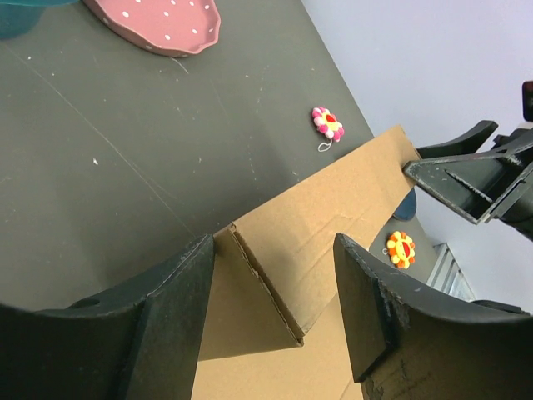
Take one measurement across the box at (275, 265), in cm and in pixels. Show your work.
Physical size ≈ 17.6 cm
Edges: (211, 358), (357, 148)
Apparent size = √((357 - 211)² + (358 - 148)²) = 256 px
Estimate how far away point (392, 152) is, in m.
0.297
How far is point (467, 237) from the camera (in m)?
0.742
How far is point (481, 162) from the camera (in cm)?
28.6
